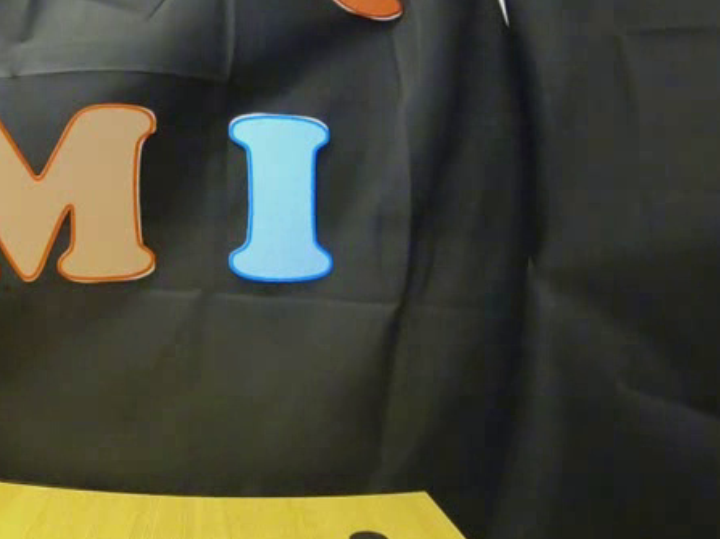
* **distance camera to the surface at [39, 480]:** 61.3 centimeters
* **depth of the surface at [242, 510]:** 61.4 centimeters
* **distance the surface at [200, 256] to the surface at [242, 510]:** 40.0 centimeters
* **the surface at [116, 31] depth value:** 70.1 centimeters
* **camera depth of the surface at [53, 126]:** 65.6 centimeters
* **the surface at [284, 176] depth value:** 77.6 centimeters
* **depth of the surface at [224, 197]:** 74.1 centimeters
